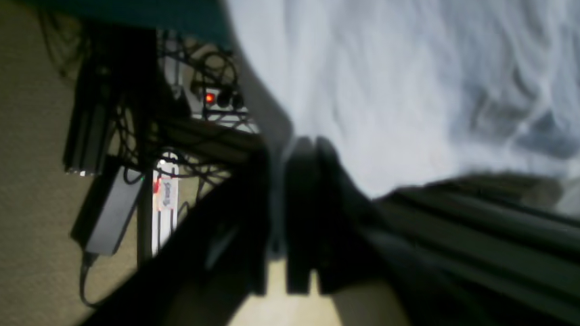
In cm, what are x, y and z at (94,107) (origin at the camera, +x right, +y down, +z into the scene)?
(-38.0, -10.6, 72.8)

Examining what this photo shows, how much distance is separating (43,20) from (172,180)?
1.261 ft

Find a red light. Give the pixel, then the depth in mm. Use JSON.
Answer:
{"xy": [211, 98], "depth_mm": 863}

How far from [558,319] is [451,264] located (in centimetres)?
7.6

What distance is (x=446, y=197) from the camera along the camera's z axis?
0.29m

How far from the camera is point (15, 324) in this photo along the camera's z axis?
74.0 cm

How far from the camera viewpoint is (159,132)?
0.74 meters

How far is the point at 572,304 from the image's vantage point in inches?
8.93

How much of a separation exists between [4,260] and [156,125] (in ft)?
1.33

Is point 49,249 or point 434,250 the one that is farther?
point 49,249

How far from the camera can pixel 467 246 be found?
0.28 metres

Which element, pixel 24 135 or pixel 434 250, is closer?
pixel 434 250

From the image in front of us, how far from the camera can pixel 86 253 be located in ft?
2.61

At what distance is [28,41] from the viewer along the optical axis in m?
0.71

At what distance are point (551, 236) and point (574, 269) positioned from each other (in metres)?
0.03

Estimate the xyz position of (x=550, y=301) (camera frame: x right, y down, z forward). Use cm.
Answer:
(17.4, 9.2, 23.5)

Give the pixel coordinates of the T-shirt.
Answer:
(428,63)

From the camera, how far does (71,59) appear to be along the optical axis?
75.1cm
